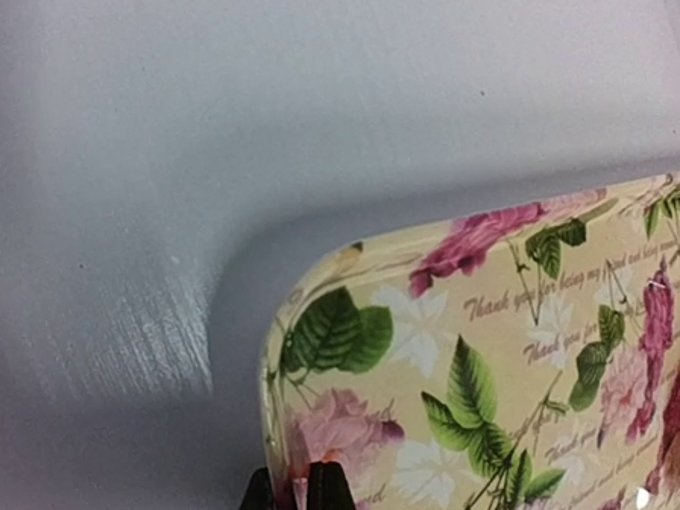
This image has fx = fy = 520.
farther target (point (671, 201), point (424, 419)) = point (671, 201)
point (661, 346) or point (149, 84) farther away = point (661, 346)
point (272, 406)/point (550, 143) farther from lens = point (550, 143)
point (562, 237) depth = 138 millimeters
